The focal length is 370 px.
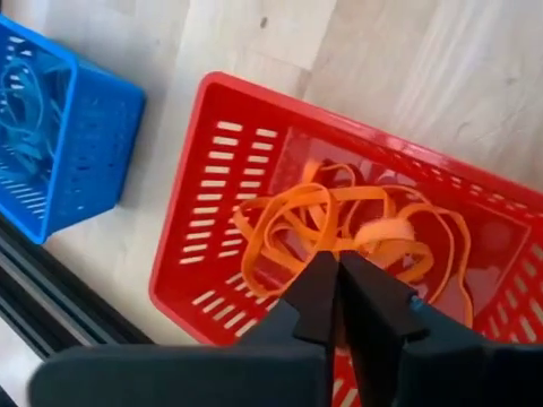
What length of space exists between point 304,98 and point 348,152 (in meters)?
0.038

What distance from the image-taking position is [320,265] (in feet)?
0.299

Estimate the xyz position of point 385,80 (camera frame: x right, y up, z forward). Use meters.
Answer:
(0.053, 0.057, 0.168)

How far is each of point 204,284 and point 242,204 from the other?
4.7 cm

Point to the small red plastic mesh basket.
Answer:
(387, 239)

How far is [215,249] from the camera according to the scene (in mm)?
199

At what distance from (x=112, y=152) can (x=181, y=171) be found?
107 mm

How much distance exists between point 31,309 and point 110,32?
9.72 inches

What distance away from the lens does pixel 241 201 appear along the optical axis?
7.76 inches

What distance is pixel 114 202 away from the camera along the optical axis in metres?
0.271

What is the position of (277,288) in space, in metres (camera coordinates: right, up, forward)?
(0.004, -0.048, 0.205)

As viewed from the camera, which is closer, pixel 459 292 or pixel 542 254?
pixel 542 254

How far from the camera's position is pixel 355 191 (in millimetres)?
166

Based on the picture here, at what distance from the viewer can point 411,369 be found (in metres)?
0.049

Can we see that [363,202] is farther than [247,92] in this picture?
Yes

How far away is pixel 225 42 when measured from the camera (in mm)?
212

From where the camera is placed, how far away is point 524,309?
0.403ft

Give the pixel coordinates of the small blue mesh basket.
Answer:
(19, 107)

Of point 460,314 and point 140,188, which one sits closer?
point 460,314
